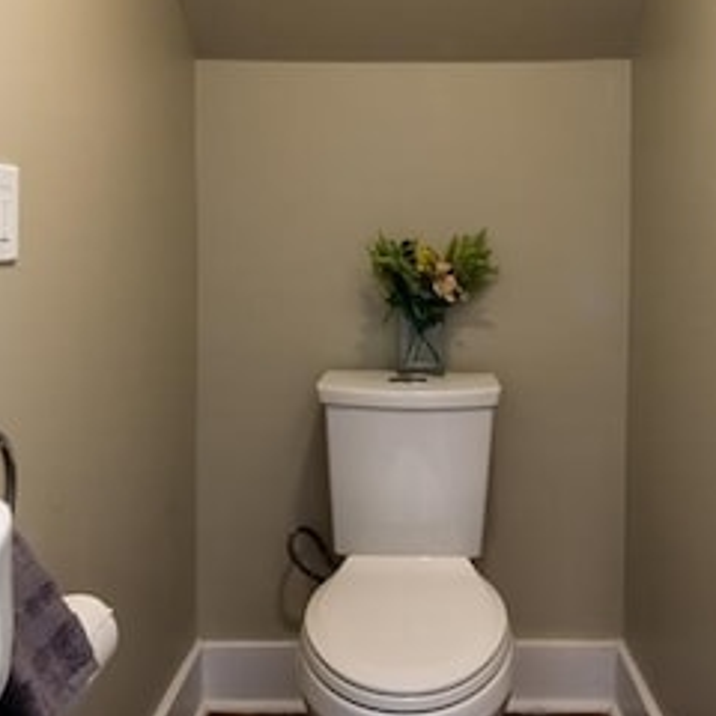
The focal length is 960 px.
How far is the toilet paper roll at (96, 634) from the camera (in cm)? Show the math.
Endpoints: (68, 593), (104, 666)
Physical span ≈ 10.0 cm
Span in pixels = √((104 - 68)² + (666 - 593)²) = 81 px
Distance = focal length × physical span / span in pixels = 960 × 10.0 / 81 = 118.5 cm
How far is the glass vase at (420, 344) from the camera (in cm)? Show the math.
Endpoints: (413, 316), (413, 382)
Physical span ≈ 14.6 cm
Span in pixels = 382 - 316 = 66 px
Distance = focal length × physical span / span in pixels = 960 × 14.6 / 66 = 212.4 cm
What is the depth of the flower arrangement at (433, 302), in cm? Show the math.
Endpoints: (421, 237), (421, 379)
Physical span ≈ 31.0 cm
Span in pixels = 379 - 237 = 142 px
Distance = focal length × physical span / span in pixels = 960 × 31.0 / 142 = 209.6 cm
